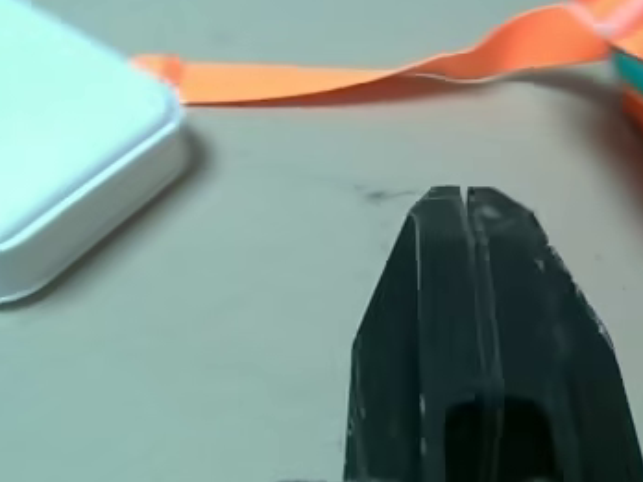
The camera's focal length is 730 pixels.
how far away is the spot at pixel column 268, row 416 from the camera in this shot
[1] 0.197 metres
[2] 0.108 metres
[1] 0.197 metres
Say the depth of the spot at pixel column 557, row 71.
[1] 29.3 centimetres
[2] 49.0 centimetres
[1] 29.3 centimetres
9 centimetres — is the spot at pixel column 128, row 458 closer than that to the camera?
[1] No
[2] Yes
[1] No
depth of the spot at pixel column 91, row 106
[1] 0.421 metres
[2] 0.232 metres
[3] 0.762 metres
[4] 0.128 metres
[2] 0.232 metres
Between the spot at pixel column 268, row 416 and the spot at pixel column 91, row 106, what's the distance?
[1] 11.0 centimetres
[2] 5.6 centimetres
[1] 11.0 centimetres
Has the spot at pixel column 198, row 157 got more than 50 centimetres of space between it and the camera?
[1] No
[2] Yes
[1] No
